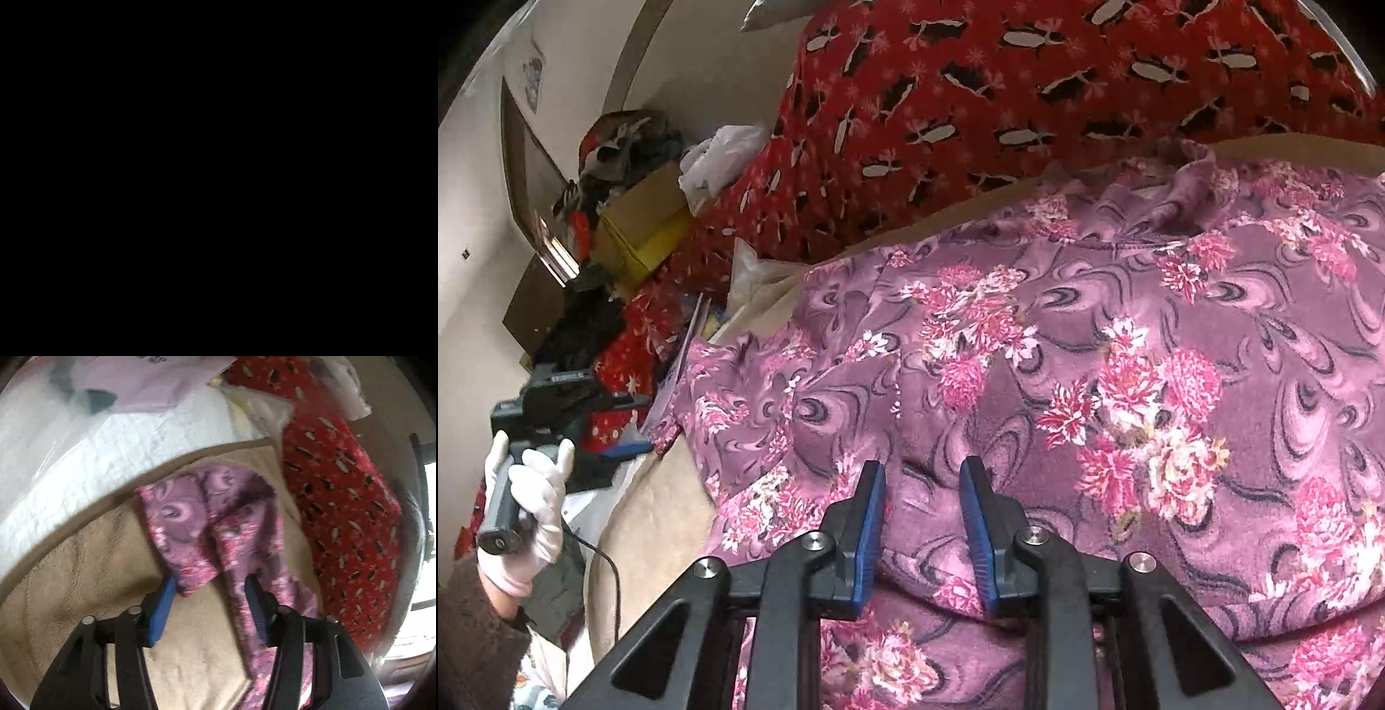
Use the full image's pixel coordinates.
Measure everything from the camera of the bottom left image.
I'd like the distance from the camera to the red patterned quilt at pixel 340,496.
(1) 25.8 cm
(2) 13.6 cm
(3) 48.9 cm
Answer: (1)
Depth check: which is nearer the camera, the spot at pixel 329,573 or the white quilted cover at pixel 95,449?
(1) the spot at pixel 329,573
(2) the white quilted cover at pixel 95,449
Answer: (2)
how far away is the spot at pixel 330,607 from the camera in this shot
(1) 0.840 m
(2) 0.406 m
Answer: (2)
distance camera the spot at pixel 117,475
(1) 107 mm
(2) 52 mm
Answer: (1)
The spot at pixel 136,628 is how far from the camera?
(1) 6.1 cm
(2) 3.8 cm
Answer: (1)
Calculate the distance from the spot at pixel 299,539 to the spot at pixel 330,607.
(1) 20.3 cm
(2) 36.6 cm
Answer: (2)
